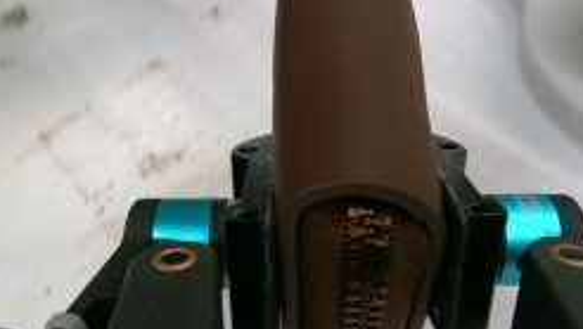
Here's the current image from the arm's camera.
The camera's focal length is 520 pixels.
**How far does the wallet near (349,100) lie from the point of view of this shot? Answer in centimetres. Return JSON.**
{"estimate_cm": 9.2}

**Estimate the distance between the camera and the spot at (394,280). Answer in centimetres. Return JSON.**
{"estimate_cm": 9.1}

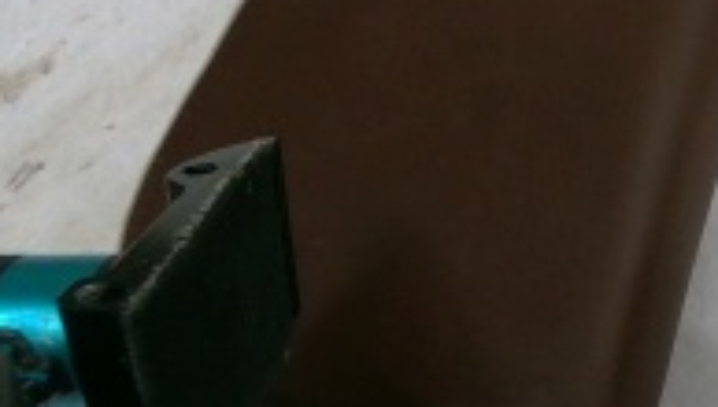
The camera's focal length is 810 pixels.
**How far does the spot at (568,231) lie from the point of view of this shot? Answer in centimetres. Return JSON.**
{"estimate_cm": 9.8}

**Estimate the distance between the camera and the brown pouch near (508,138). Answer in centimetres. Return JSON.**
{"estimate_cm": 10.9}

